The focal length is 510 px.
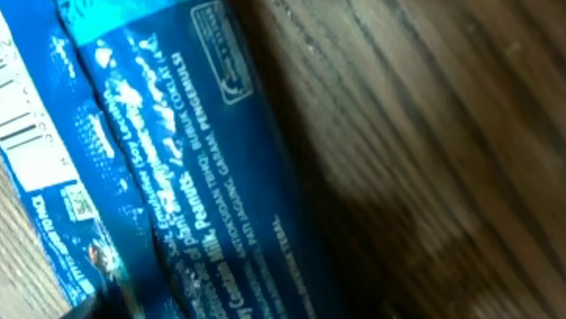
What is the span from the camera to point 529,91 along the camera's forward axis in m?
0.079

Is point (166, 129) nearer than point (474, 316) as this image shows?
Yes

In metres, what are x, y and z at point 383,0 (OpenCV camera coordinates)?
(0.016, -0.025, 0.080)

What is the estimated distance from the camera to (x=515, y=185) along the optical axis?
3.31 inches

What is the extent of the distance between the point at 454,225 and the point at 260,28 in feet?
0.155

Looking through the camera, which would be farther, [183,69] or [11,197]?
[11,197]

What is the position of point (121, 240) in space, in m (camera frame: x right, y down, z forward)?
(-0.025, 0.013, 0.078)

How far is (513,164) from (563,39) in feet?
0.066

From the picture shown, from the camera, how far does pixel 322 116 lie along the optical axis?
89mm

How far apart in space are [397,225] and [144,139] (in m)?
0.047

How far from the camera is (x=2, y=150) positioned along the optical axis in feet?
0.276

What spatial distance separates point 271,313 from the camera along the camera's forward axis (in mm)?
78

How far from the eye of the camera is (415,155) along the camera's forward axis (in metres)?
0.087

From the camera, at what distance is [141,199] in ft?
0.245

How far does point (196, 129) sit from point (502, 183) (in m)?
0.050

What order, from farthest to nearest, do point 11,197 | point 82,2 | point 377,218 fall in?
point 11,197
point 377,218
point 82,2

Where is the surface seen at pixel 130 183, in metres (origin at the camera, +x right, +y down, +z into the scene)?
(-0.023, 0.004, 0.075)

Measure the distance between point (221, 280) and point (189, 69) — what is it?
0.032 metres

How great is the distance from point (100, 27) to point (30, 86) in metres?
0.017

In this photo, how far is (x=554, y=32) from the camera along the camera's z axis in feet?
0.245

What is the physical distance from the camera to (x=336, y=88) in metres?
0.087

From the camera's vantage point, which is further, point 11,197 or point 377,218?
point 11,197

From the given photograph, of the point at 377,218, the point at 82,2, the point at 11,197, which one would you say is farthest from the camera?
the point at 11,197
